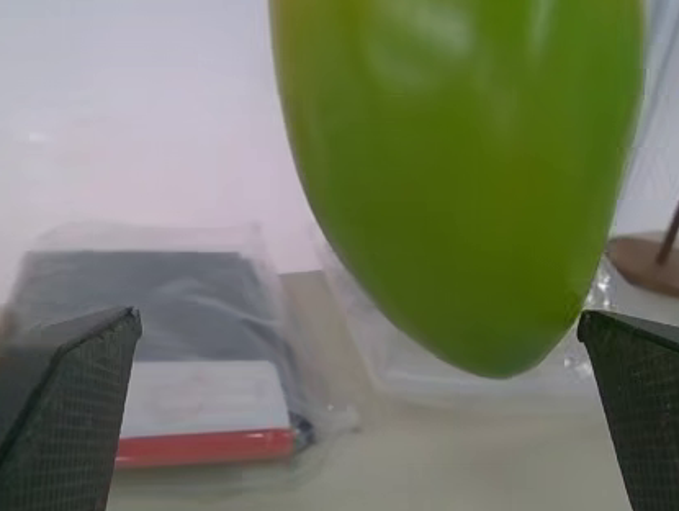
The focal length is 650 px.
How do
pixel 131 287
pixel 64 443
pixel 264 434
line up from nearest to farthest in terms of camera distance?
pixel 64 443, pixel 264 434, pixel 131 287

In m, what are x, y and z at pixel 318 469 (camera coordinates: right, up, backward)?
(-0.013, -0.131, -0.391)

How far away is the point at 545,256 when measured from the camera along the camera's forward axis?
8.8 cm

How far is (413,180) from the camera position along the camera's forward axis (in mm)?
81

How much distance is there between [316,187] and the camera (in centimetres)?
9.0

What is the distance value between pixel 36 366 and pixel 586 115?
0.235 ft

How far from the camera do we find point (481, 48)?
7.5 centimetres

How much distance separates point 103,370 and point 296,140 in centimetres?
4.1

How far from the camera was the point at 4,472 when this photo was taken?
5.8 centimetres

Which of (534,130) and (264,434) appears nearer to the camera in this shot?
(534,130)

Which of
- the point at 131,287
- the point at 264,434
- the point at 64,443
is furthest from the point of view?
the point at 131,287

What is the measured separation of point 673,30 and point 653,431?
879mm

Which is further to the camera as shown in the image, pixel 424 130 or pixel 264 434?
pixel 264 434

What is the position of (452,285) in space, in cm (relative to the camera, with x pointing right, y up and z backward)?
(1.5, -0.4, -8.8)

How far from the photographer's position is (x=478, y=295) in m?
0.089

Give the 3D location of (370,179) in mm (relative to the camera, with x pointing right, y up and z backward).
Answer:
(4, 10, -83)

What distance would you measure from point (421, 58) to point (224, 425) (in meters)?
0.313

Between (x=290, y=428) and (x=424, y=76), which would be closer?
(x=424, y=76)

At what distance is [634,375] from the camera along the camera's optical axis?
0.294ft

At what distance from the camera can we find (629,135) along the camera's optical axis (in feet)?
0.289

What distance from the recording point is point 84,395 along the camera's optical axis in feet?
0.253

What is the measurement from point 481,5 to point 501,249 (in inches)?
1.19
